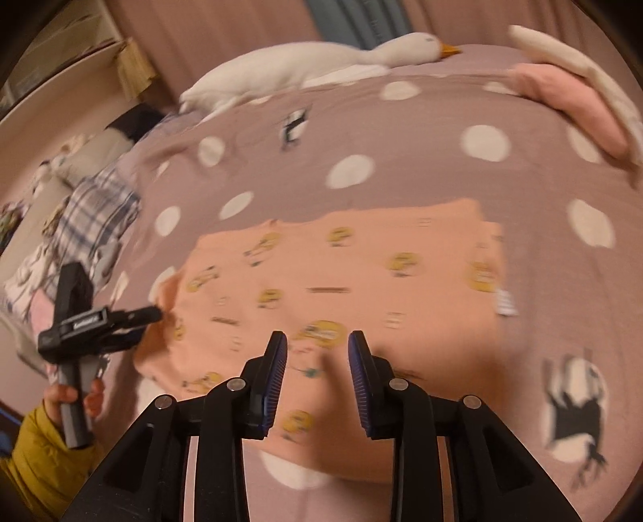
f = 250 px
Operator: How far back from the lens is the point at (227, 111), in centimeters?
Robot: Approximately 45.0 centimeters.
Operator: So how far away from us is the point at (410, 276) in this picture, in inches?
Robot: Close to 6.8 inches.
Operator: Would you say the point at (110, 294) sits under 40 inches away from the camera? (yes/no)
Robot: Yes.
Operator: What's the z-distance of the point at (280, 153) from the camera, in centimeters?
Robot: The depth is 40.2 centimeters.
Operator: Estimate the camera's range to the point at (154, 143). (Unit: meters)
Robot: It's about 0.487 meters away.
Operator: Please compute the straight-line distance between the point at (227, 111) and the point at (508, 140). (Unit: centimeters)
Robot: roughly 55.5 centimeters
